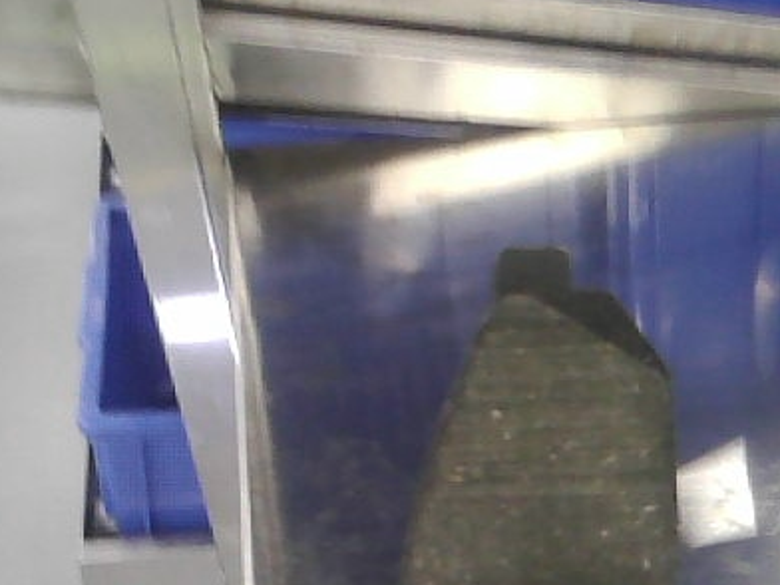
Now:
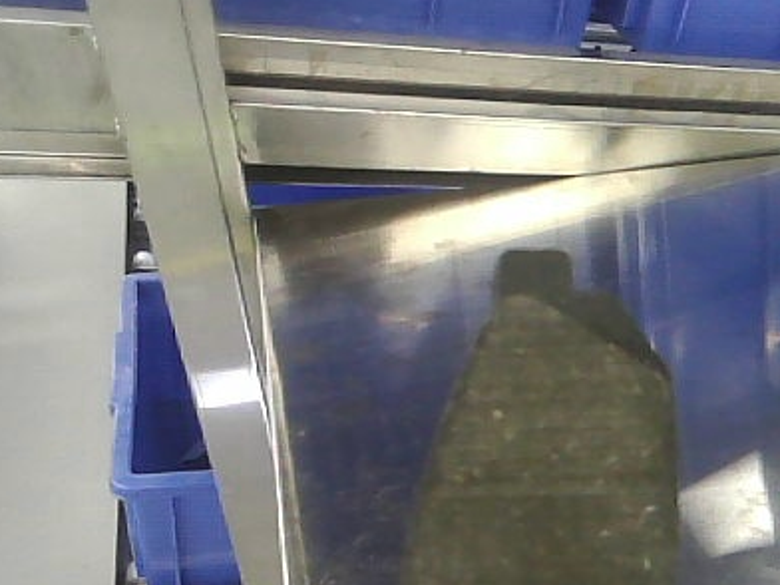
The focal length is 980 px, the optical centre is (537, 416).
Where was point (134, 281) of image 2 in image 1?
[106, 211]
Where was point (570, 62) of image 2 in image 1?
[567, 2]
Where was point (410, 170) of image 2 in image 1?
[395, 115]
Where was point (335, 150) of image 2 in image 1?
[316, 89]
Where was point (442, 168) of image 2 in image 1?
[428, 114]
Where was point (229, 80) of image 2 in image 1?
[202, 3]
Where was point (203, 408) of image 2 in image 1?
[172, 352]
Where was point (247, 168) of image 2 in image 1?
[222, 105]
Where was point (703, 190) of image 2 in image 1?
[697, 151]
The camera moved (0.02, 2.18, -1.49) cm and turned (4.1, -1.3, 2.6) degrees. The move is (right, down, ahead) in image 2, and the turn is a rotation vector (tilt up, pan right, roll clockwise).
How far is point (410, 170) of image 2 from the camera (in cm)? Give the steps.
Same point in image 1: (395, 115)
Lens distortion: small
Without the rotation = (395, 115) rotated by (-4.1, 1.3, -2.6) degrees = (408, 197)
Disparity in y = 197 - 170 = 27 px
Pixels from centre = 197 - 416 = -219 px
Depth = (focal length · move down - pixels from centre · move ahead) / disparity = (980 · 2.18 - (-219) · (-1.49)) / 27 = (2136.4 - 326.31) / 27 = 1810.09 / 27 = 67.0 cm
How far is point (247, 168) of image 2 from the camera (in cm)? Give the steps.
Same point in image 1: (222, 105)
Lens distortion: small
Without the rotation = (222, 105) rotated by (-4.1, 1.3, -2.6) degrees = (240, 196)
Disparity in y = 196 - 168 = 28 px
Pixels from centre = 196 - 416 = -220 px
Depth = (focal length · move down - pixels from centre · move ahead) / disparity = (980 · 2.18 - (-220) · (-1.49)) / 28 = (2136.4 - 327.8) / 28 = 1808.6 / 28 = 64.6 cm
